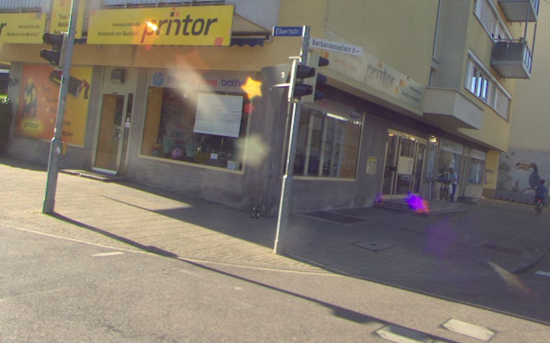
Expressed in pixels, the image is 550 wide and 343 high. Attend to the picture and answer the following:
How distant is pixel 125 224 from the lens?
877 cm

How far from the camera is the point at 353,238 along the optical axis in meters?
10.3

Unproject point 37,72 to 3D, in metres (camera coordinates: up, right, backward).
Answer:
(2.88, -7.10, -15.89)

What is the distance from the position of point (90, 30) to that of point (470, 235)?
10724 mm

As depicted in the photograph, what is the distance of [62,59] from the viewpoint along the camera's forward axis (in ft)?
28.6

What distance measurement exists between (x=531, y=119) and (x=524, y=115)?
54cm

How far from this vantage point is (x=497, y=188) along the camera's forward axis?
37.6 meters

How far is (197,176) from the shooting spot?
12345 millimetres

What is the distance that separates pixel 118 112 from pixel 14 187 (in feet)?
21.0

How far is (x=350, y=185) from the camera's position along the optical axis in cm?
1501

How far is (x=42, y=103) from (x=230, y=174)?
24.0 feet

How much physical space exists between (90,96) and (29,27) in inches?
88.3

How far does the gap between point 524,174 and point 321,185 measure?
28701mm

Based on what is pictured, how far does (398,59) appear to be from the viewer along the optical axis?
1399cm

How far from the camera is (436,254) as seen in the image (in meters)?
10.1

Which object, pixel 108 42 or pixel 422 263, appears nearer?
pixel 422 263

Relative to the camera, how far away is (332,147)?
14641 millimetres

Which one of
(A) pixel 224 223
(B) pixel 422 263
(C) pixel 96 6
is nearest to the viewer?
(B) pixel 422 263

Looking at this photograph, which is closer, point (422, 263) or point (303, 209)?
point (422, 263)

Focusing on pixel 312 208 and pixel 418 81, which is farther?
pixel 418 81

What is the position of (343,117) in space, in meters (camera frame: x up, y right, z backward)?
(1.45, 1.91, -14.08)

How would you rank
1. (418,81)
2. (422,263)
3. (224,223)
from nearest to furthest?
(422,263) → (224,223) → (418,81)

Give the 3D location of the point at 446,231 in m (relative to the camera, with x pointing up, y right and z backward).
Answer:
(-1.56, 4.65, -13.58)
